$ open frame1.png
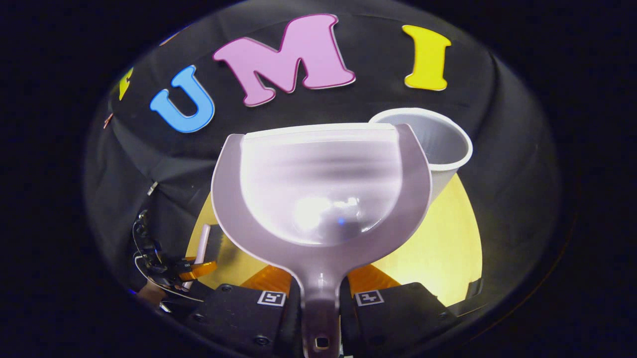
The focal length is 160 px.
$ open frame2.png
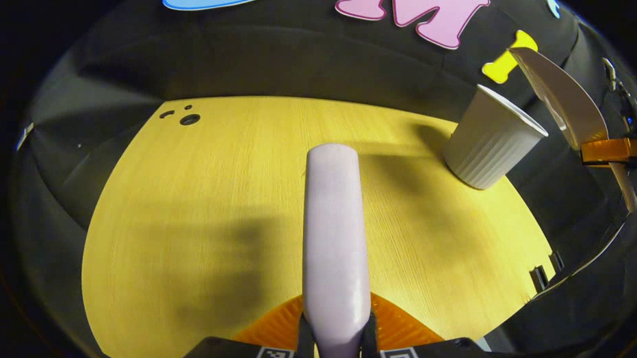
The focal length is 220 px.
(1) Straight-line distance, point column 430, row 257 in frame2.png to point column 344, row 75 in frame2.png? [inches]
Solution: 21.1 in
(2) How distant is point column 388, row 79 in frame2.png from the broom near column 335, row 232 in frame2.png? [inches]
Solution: 23.6 in
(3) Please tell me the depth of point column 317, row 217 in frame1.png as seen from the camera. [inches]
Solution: 5.8 in
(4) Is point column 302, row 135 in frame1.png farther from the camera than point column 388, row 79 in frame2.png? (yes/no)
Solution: No
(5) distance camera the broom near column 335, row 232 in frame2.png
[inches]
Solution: 4.4 in
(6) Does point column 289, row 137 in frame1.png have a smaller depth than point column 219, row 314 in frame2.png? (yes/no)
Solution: Yes
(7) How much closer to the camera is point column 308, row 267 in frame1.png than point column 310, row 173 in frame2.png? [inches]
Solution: 1.2 in
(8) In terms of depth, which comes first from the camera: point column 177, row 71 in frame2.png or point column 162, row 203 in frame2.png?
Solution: Point column 162, row 203 in frame2.png
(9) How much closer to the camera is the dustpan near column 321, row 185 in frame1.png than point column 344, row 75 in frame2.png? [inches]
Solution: 15.1 in
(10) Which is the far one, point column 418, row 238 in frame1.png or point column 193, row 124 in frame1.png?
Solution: Point column 193, row 124 in frame1.png
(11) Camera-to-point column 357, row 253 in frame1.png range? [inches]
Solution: 4.4 in
